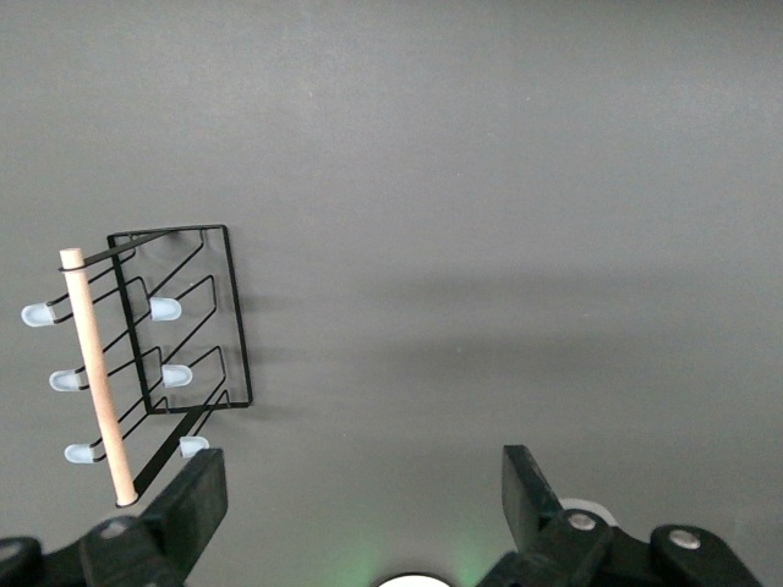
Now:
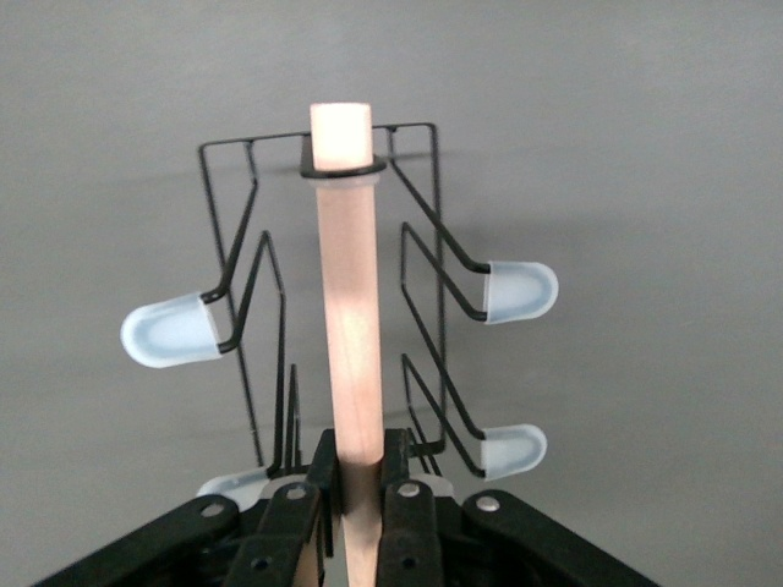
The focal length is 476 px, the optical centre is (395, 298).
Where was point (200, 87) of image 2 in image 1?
[216, 125]
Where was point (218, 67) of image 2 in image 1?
[229, 112]
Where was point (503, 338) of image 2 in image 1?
[435, 317]
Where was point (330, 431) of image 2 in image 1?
on the gripper
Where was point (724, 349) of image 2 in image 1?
[617, 337]
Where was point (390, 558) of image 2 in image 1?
on the gripper
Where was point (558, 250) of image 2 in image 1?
[476, 250]
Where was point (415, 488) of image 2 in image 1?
on the gripper
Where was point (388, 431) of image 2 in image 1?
on the gripper
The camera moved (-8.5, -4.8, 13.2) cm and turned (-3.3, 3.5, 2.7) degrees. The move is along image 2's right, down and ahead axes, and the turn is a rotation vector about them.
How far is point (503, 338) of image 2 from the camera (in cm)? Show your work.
In image 1: (435, 317)
Lens distortion: small
Without the rotation = (435, 317) rotated by (3.3, -3.5, -2.7) degrees = (406, 288)
Disparity in x = 406 - 503 = -97 px
Pixels from centre = 406 - 395 = 11 px
Depth = (focal length * move right - pixels from centre * move ahead) / disparity = (476 * (-8.5) - 11 * 13.2) / (-97) = (-4046 - 145.2) / (-97) = -4191.2 / (-97) = 43.2 cm
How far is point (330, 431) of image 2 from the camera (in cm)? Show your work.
In image 1: it moves with the camera, so can't triangulate
Depth by eye ~ 15.7 cm
